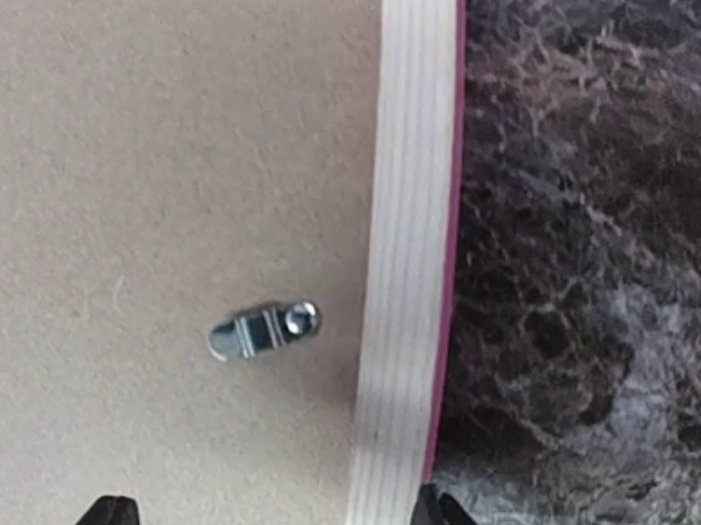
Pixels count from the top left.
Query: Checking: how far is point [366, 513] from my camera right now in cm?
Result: 12.4
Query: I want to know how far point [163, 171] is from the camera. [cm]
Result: 13.5
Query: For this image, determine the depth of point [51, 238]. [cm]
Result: 14.5
